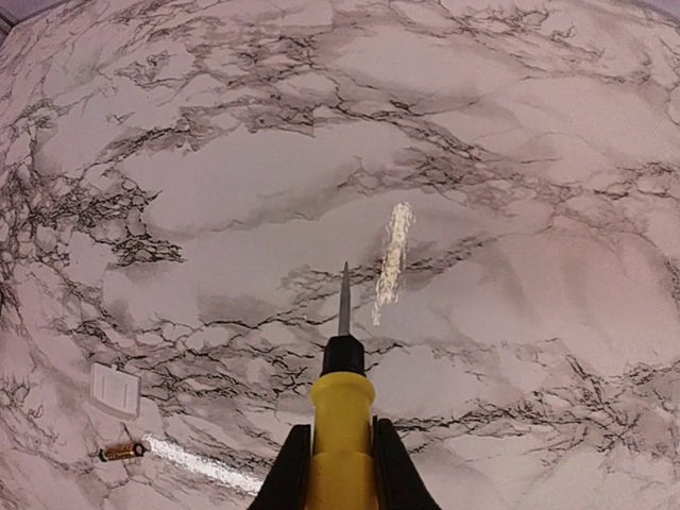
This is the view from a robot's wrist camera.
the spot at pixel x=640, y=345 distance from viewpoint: 6.8 inches
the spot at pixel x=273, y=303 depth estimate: 8.6 inches
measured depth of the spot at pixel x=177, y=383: 8.7 inches
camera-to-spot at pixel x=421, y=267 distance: 8.2 inches
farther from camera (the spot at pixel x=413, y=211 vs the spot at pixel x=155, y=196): the spot at pixel x=155, y=196
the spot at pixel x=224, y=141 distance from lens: 9.7 inches
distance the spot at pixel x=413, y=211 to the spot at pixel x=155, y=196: 7.2 inches
